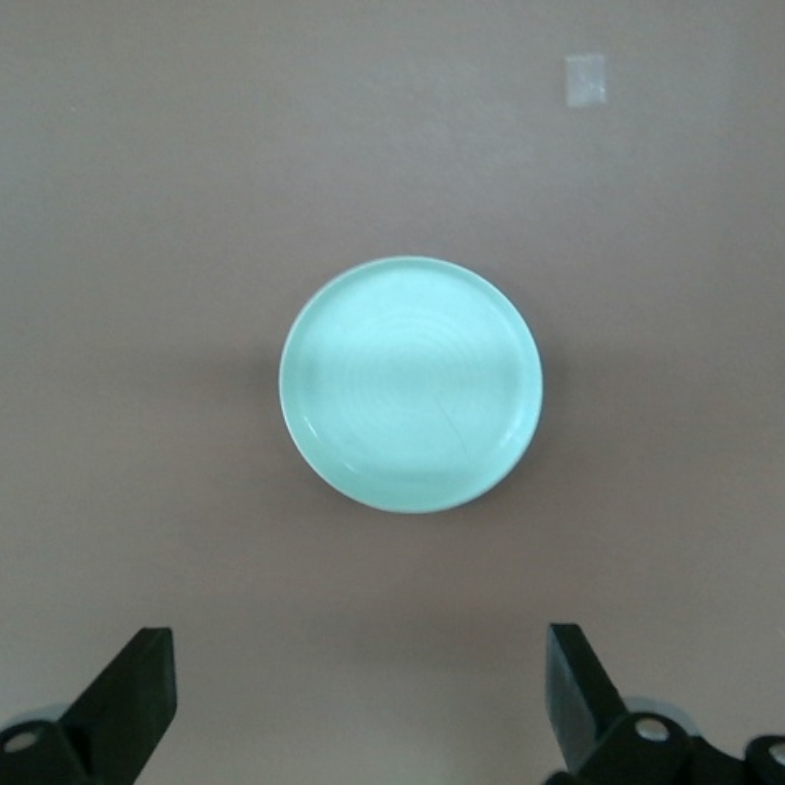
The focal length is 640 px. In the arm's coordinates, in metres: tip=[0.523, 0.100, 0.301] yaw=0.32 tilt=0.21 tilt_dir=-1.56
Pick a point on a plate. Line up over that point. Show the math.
Plate: pixel (412, 363)
Going straight down, the gripper lands at: (413, 365)
Offset right in the picture: about -0.001 m
Offset up in the picture: about 0.001 m
Picture right, in the arm's axes = (cos(yaw), sin(yaw)) = (cos(0.32), sin(0.32)) = (0.949, 0.315)
Picture up, in the arm's axes = (-sin(yaw), cos(yaw)) = (-0.315, 0.949)
Move = offset right * picture right + offset up * picture up = -0.001 * (0.949, 0.315) + 0.001 * (-0.315, 0.949) = (-0.001, 0.001) m
New position = tip + move = (0.523, 0.100) + (-0.001, 0.001) = (0.522, 0.101) m
Distance to move = sqrt((-0.001)^2 + 0.001^2) = 0.001 m
Already lined up (within 0.02 m)? 0.001 < 0.02, so yes
